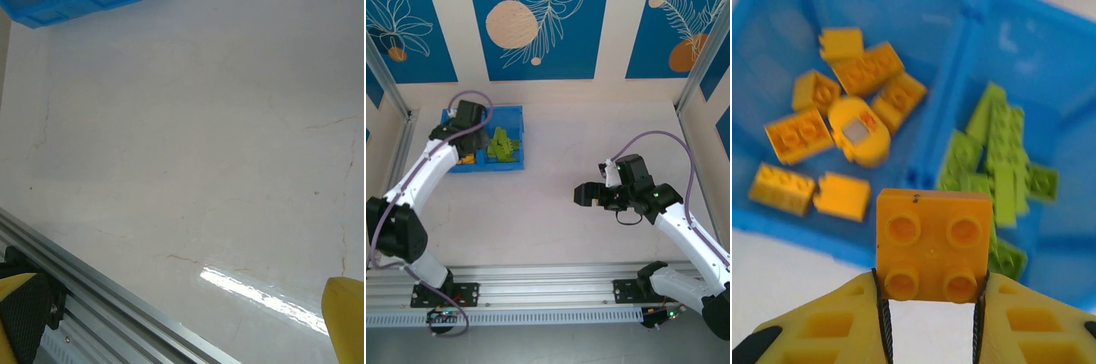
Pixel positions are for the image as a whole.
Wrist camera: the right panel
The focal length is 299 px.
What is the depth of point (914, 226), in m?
0.08
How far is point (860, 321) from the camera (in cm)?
6.6
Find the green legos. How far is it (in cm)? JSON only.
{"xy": [1000, 151], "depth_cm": 27.6}
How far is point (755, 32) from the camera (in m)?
0.21
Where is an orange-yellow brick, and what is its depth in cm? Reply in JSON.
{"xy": [934, 244], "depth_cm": 8.3}
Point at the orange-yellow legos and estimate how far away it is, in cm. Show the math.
Position in the image: (799, 136)
Endpoints: (773, 147), (824, 125)
Apparent size = sqrt((824 - 773)**2 + (147 - 125)**2) = 56 px
Actual size ~ 4.7 cm
Depth = focal length * actual size / apparent size = 299 * 4.7 / 56 = 25.1 cm
